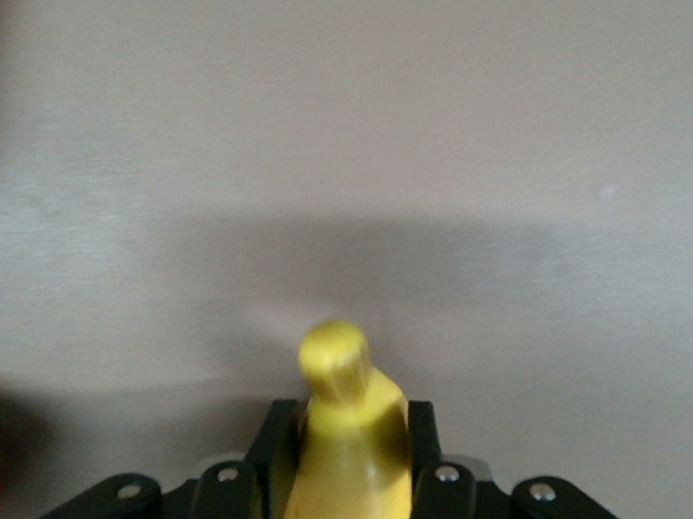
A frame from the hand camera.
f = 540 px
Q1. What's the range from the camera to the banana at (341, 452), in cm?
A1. The banana at (341, 452) sits about 14.9 cm away.

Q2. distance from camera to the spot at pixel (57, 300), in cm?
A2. I'd estimate 17.4 cm.

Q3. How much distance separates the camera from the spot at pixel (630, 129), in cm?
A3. Looks like 20.5 cm.

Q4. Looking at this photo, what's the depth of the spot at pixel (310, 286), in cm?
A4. The spot at pixel (310, 286) sits about 18.7 cm away.

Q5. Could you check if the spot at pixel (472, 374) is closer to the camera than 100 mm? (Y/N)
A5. N

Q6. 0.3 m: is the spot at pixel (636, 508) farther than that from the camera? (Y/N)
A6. N

